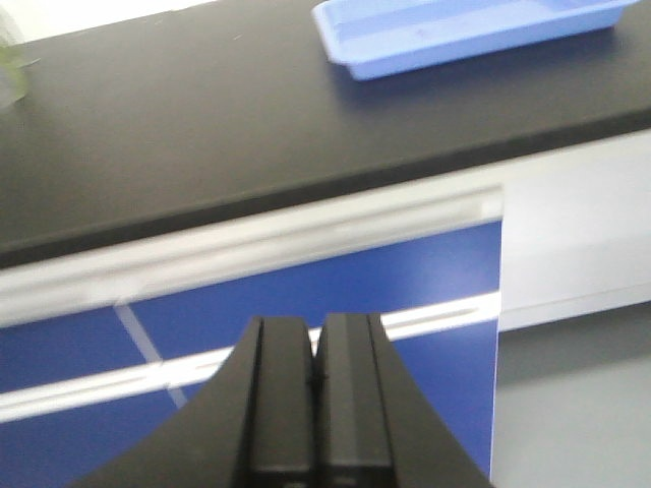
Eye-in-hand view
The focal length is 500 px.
Q1. The spot at pixel 448,179 and the spot at pixel 397,332: which one is nearer to the camera?
A1. The spot at pixel 448,179.

Q2. What distance is the spot at pixel 450,408 from the camera at? A rough figure will do.
A2. 66 cm.

Q3. Range to the spot at pixel 104,400? A rough figure will do.
A3. 57 cm.

Q4. Is it the case that the spot at pixel 437,151 is closer to the camera than the spot at pixel 35,116?
A4. Yes.

Q5. I'm checking: the spot at pixel 196,280 further than 80 cm from the camera?
A5. No.

